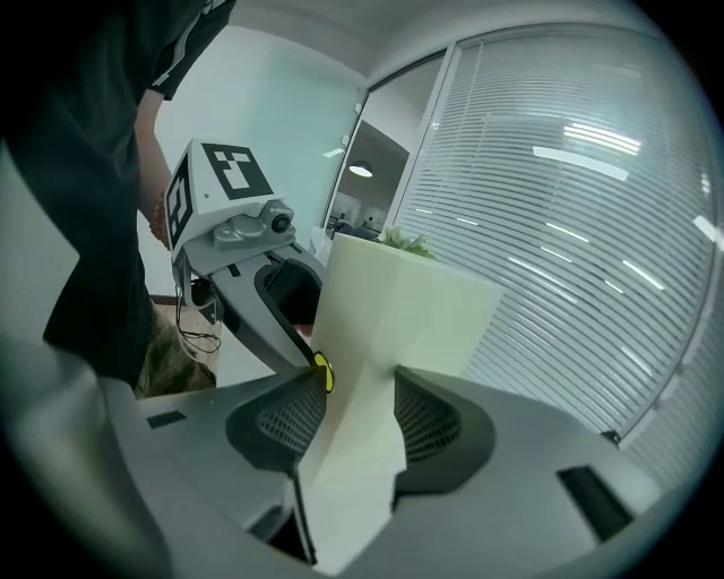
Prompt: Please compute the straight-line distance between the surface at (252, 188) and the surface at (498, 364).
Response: Roughly 63.4 cm

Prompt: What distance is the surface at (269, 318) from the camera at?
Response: Roughly 9.9 cm

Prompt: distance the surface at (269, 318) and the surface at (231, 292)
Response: Roughly 2.9 cm

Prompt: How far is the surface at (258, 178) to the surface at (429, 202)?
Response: Roughly 67.8 cm

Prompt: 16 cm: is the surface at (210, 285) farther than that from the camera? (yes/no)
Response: No

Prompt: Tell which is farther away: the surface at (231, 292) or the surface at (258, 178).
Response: The surface at (258, 178)

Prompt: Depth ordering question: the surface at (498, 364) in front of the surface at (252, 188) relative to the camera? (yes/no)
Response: No

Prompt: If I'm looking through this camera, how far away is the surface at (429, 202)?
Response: Roughly 63.3 cm

